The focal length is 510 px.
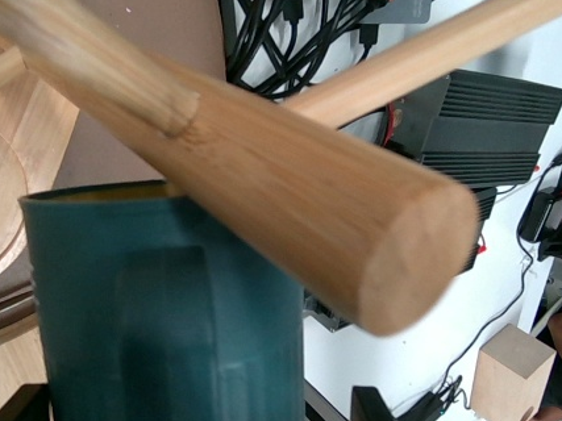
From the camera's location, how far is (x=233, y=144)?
0.285 feet

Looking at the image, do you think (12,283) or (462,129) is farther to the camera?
(462,129)

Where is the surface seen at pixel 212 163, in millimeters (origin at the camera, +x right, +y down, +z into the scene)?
(-12, -8, 88)

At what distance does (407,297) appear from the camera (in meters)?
0.074

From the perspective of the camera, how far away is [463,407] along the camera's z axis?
1.093 metres

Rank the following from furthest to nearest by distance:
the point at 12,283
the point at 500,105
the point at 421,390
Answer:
the point at 421,390
the point at 500,105
the point at 12,283

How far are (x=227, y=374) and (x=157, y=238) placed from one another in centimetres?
3.3

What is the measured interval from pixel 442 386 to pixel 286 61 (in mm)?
769

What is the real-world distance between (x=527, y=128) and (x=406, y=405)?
528mm

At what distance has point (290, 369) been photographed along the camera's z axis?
12.2cm

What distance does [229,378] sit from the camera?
0.108 metres

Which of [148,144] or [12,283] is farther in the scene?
[12,283]

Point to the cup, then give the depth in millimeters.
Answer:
[161,361], 104 millimeters

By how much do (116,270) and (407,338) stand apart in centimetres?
74.4

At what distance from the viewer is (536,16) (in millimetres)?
106

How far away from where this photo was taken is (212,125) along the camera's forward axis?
3.63 inches

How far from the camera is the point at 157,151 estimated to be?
100mm

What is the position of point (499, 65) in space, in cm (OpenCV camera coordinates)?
(25.6, -17.1, 63.1)
